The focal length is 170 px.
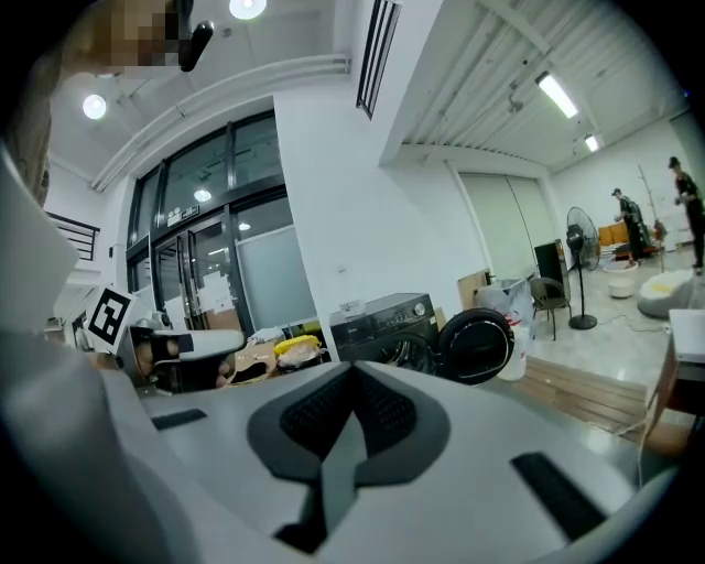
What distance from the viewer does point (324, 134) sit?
177.8 centimetres

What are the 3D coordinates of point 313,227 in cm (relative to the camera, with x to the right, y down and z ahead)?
(-42.0, -55.7, 172.0)

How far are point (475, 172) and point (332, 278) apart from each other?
2992mm

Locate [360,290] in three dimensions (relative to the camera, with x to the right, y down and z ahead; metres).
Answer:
(0.089, 0.118, 1.746)

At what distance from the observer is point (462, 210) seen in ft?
6.394

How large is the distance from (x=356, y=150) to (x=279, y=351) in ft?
8.050

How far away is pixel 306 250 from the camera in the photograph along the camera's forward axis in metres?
1.703

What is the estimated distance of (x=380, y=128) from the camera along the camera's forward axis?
1424mm

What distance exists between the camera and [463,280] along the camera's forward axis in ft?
6.063

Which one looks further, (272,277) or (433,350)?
(272,277)

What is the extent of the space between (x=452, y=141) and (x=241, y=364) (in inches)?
153.23

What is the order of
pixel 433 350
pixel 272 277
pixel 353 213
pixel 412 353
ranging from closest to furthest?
1. pixel 433 350
2. pixel 412 353
3. pixel 353 213
4. pixel 272 277

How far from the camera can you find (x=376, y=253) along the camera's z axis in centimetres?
177.6

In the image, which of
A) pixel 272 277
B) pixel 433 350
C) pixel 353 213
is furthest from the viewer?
pixel 272 277

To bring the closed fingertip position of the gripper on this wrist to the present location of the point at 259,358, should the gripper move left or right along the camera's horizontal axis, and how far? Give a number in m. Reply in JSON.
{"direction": "left", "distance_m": 0.913}

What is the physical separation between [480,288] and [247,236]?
3221 mm

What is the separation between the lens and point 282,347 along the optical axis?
1.337 m

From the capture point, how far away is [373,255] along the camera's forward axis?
1773 millimetres

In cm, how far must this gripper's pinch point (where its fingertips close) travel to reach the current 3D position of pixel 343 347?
77.0

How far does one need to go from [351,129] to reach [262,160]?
1.479 meters

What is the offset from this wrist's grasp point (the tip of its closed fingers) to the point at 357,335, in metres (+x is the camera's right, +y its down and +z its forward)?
(0.033, 0.237, 0.721)

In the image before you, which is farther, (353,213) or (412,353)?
(353,213)

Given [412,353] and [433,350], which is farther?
[412,353]

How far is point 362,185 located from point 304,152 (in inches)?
34.43

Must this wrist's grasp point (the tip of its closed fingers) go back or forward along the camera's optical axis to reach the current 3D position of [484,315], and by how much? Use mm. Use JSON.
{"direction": "forward", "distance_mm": 635}

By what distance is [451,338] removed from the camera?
0.794 meters

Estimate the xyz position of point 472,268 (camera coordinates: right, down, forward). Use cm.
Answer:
(157.1, -14.3, 190.4)
